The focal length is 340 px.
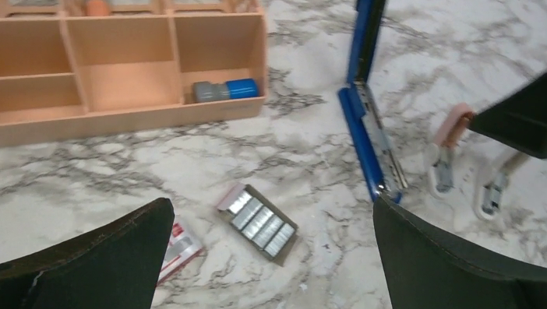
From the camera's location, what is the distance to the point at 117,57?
0.322 meters

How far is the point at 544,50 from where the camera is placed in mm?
532

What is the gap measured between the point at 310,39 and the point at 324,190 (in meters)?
0.197

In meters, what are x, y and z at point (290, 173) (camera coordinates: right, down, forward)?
(0.018, 0.021, 0.362)

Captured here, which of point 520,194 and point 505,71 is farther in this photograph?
point 505,71

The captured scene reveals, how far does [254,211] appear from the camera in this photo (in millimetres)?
334

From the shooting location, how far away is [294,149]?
1.225 ft

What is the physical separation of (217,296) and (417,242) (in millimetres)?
252

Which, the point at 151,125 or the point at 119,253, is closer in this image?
the point at 119,253

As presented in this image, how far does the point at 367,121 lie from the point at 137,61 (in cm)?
24.8

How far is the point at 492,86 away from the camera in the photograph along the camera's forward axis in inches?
18.79

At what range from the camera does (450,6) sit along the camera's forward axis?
0.514m

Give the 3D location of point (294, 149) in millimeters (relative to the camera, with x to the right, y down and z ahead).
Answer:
(23, -5, 373)

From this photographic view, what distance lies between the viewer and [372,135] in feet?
1.227

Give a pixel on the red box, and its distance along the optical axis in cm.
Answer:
(180, 246), 29.9 cm

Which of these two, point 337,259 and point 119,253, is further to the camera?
point 337,259

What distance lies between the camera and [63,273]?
77 mm

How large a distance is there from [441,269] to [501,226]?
0.404m
